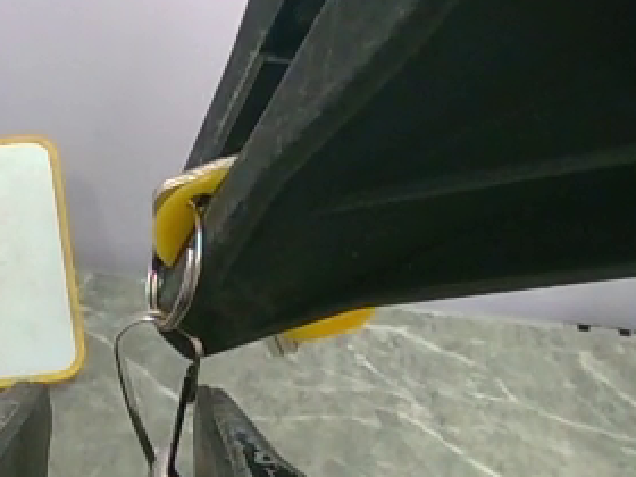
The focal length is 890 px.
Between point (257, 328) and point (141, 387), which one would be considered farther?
point (141, 387)

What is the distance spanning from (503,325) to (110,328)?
11.85 inches

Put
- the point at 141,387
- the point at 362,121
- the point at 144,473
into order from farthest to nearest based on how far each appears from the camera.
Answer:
the point at 141,387, the point at 144,473, the point at 362,121

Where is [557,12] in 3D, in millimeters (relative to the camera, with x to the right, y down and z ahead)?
(23, -22, 94)

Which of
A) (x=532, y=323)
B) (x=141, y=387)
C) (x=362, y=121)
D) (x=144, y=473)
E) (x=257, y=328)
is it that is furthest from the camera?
(x=532, y=323)

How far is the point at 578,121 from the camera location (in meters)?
0.107

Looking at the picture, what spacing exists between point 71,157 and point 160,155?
86 mm

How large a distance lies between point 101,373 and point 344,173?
548 millimetres

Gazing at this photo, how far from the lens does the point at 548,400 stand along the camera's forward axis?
61.9cm

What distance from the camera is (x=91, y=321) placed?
0.689m

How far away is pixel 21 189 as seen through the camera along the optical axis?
0.651 meters

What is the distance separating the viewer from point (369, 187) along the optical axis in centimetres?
11.1

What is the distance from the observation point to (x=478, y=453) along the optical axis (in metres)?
0.566

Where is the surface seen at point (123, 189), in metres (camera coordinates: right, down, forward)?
(-0.176, -0.044, 0.794)

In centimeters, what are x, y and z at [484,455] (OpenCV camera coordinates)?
(10.0, 13.4, 56.4)

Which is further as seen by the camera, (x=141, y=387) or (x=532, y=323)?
(x=532, y=323)

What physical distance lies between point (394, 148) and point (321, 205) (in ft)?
0.040

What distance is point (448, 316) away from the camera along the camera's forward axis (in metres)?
0.720

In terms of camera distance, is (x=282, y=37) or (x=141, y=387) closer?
(x=282, y=37)

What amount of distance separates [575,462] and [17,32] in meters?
0.553

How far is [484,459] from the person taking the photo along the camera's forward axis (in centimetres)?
55.9

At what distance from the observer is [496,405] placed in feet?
2.011
